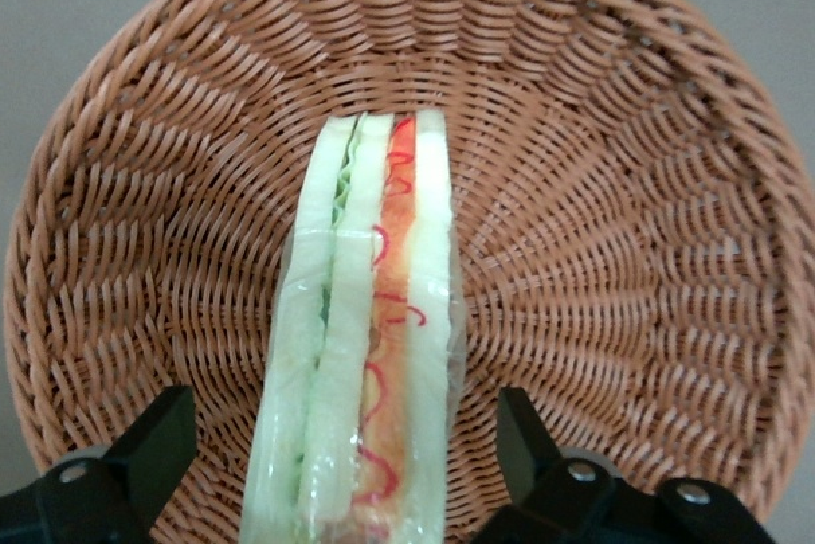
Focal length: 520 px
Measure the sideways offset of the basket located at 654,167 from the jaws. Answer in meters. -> 0.118 m right
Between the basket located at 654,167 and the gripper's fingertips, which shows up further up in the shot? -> the basket located at 654,167
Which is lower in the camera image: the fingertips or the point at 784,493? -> the point at 784,493
